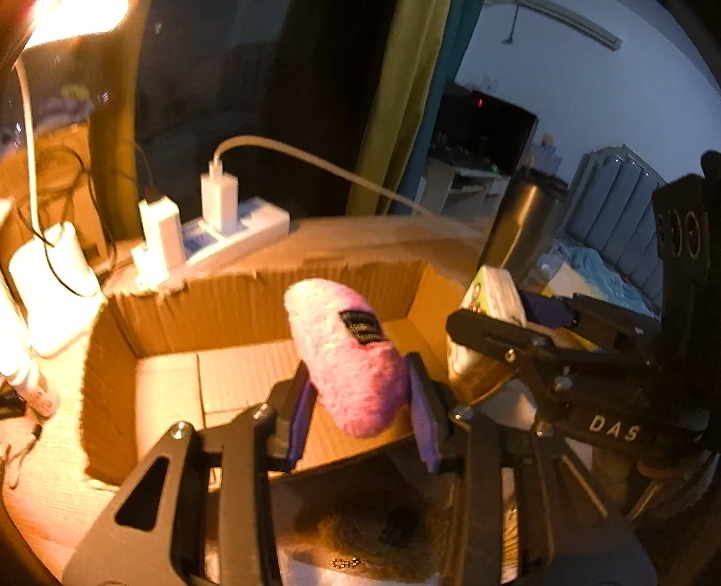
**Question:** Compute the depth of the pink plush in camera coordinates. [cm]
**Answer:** ~9.4 cm

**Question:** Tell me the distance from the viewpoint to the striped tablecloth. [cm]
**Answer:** The camera can't see the striped tablecloth from here.

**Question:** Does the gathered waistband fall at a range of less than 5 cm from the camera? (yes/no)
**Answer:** I can't tell, because I don't see any gathered waistband.

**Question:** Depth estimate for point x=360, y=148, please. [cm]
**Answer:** ~78.0 cm

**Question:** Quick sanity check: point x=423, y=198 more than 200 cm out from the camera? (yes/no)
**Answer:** No

